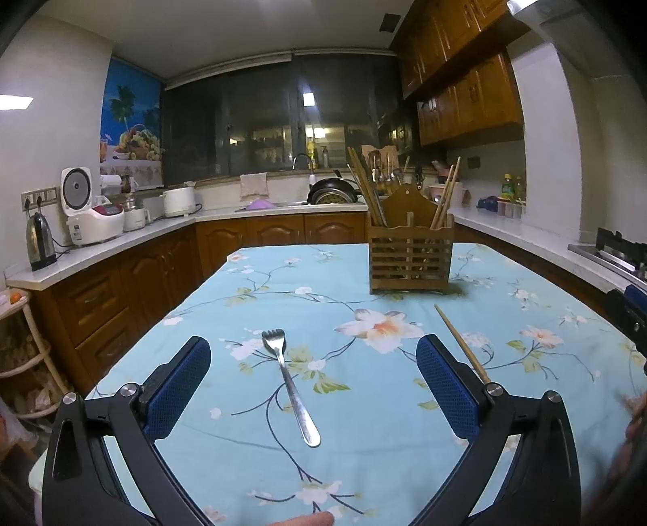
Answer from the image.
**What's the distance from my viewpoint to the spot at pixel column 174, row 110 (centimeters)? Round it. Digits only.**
182

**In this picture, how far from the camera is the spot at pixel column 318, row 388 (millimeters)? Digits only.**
217

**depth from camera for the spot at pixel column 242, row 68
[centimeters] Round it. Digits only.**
168

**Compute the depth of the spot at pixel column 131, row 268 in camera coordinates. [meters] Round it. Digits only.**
0.88

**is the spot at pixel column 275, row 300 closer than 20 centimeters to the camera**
nope

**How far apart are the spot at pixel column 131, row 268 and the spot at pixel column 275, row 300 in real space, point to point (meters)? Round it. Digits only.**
0.87

